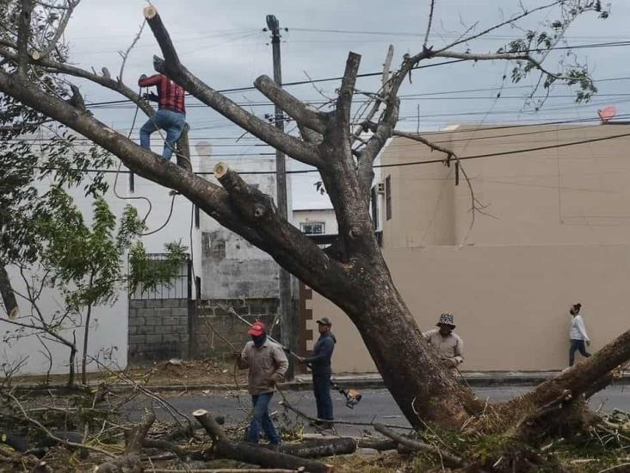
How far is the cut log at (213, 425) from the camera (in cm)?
791.0
